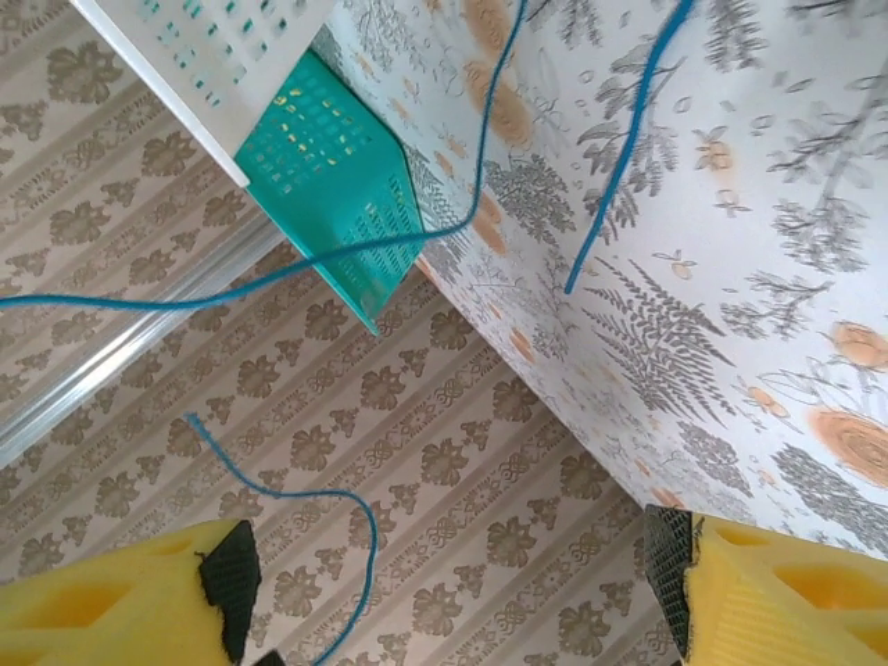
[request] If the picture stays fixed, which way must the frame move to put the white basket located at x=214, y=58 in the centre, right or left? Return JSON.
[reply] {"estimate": "left"}
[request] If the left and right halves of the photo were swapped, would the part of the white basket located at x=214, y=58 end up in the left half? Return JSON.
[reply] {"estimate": "no"}
